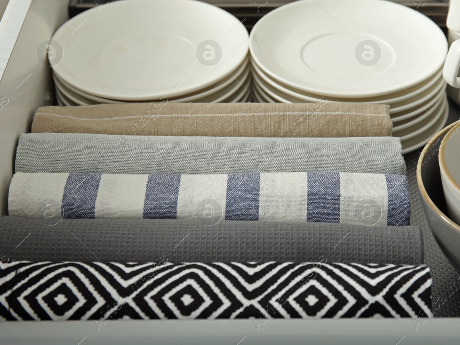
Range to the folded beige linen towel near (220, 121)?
70.0 cm.
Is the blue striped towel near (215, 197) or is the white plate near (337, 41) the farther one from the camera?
The white plate.
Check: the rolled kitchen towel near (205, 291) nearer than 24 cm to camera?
No.
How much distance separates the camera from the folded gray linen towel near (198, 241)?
59.7 cm.
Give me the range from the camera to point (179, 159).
66.1 cm.
